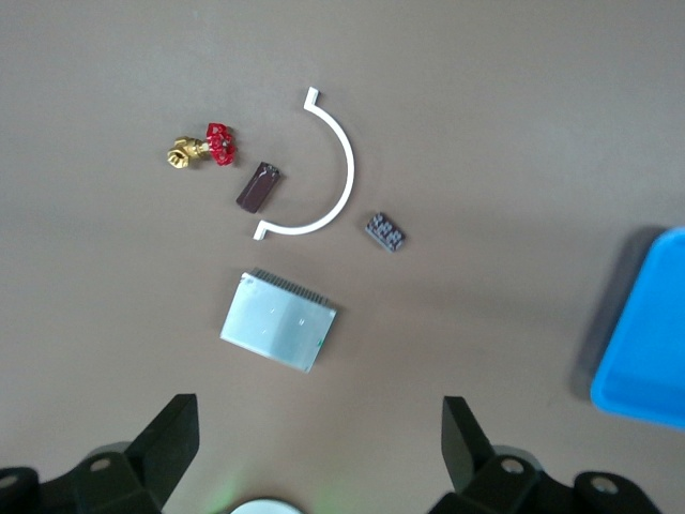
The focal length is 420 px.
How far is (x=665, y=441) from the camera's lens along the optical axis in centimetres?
61.0

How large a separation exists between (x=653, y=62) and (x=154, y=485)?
0.625 m

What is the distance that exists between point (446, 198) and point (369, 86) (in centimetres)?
16.9

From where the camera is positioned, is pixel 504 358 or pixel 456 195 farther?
pixel 504 358

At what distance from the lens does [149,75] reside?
1.666 feet

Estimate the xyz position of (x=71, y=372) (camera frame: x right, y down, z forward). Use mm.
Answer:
(-415, 167, 621)

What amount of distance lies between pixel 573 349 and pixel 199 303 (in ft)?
1.737

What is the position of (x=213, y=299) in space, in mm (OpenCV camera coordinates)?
(-186, 53, 582)

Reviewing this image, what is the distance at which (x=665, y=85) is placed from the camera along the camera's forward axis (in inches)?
19.15

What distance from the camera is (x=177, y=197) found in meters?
0.547

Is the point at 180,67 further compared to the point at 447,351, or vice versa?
the point at 447,351

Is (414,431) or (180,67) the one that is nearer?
(180,67)

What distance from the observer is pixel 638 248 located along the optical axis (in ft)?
1.764

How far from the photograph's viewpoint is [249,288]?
1.763ft

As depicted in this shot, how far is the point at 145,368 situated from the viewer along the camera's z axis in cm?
61.5

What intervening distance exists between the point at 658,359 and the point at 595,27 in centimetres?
44.1

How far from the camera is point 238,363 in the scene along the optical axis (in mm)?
606

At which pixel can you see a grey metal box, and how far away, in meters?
[280,334], 0.553 meters
